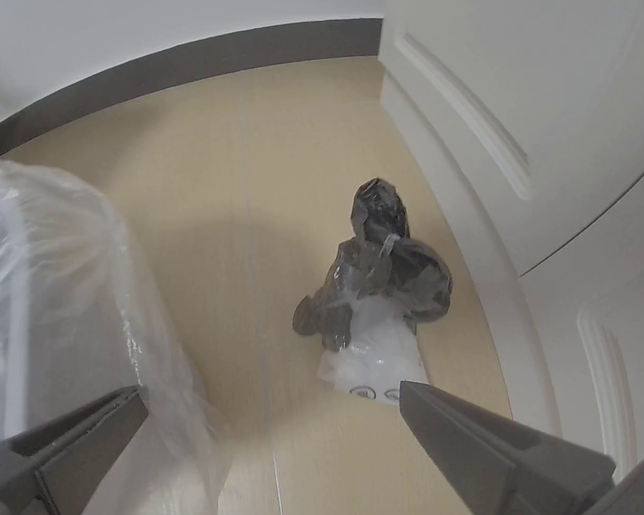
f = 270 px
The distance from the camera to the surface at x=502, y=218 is 24 cm.
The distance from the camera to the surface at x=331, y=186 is 38 cm.
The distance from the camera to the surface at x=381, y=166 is 40 cm.
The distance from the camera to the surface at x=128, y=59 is 41 cm.
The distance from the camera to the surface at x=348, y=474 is 22 cm.
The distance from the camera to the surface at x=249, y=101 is 48 cm.
